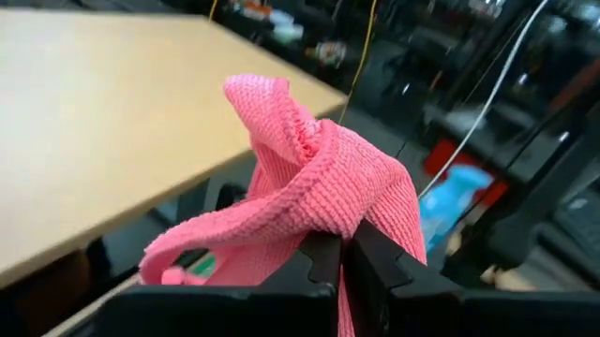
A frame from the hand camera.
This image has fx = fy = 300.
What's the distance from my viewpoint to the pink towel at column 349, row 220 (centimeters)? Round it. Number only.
8
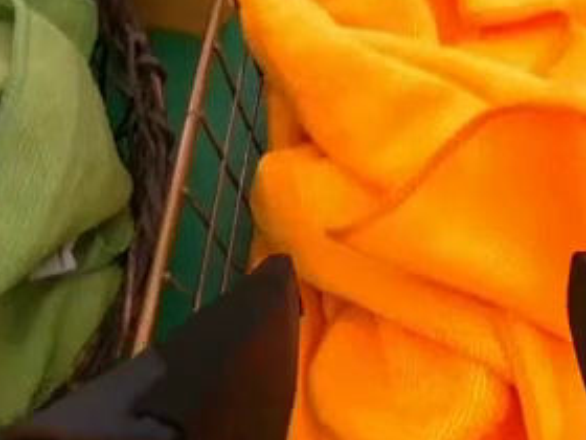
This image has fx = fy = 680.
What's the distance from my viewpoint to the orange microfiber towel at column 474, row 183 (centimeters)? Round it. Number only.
22
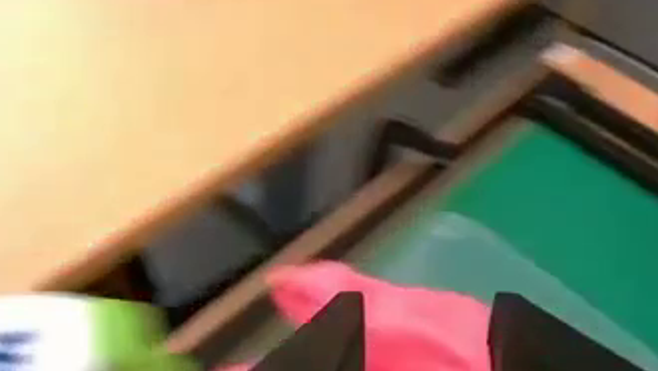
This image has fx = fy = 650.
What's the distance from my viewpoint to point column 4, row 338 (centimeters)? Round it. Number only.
15
